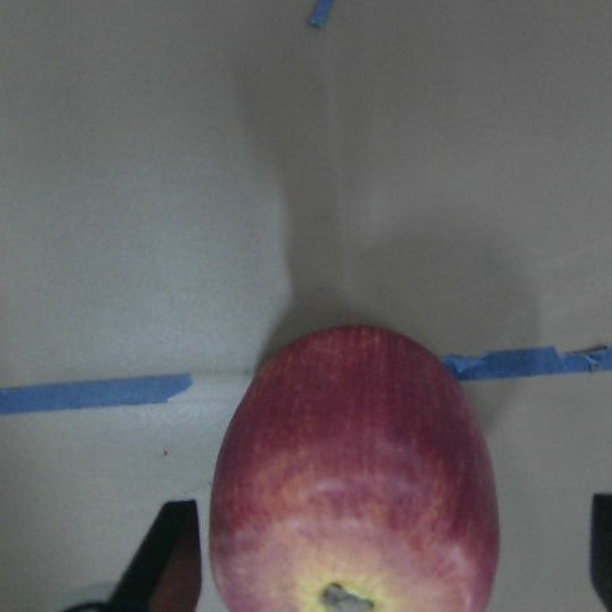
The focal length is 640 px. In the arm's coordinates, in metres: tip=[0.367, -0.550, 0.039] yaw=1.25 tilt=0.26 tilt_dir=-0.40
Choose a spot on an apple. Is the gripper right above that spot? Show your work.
Apple: at (355, 504)
Going straight down, the gripper lands at: (391, 513)
Offset right in the picture ≈ -0.009 m
Offset up in the picture ≈ 0.018 m
Picture right, in the arm's axes = (cos(yaw), sin(yaw)) = (cos(1.25), sin(1.25)) = (0.315, 0.949)
Picture up, in the arm's axes = (-sin(yaw), cos(yaw)) = (-0.949, 0.315)
Move = offset right × picture right + offset up × picture up = -0.009 × (0.315, 0.949) + 0.018 × (-0.949, 0.315) = (-0.020, -0.003) m
Goal = tip + move = (0.367, -0.550) + (-0.020, -0.003) = (0.347, -0.553) m
Distance to move = √((-0.020)² + (-0.003)²) = 0.02022 m
Lined up (within 0.02 m)? 0.02022 ≥ 0.02, so no
